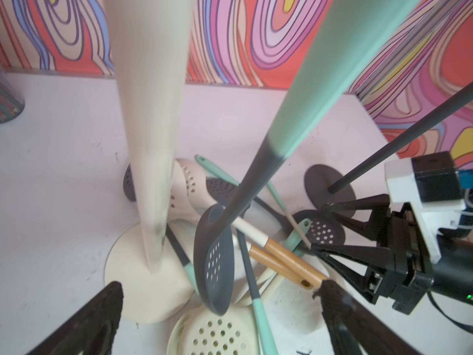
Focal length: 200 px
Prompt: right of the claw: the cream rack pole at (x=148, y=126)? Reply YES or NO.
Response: NO

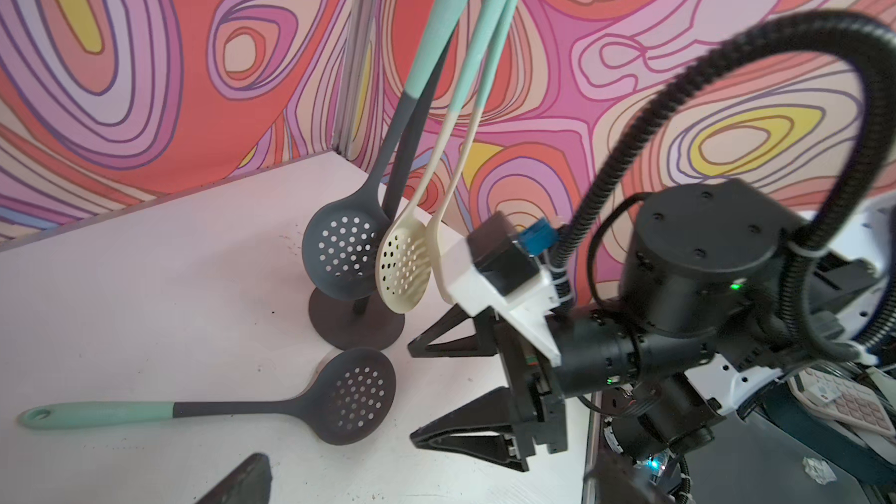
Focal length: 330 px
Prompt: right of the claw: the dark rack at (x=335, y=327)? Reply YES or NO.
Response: NO

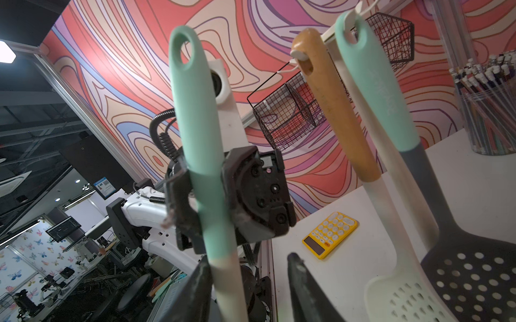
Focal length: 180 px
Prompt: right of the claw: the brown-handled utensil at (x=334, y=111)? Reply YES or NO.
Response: YES

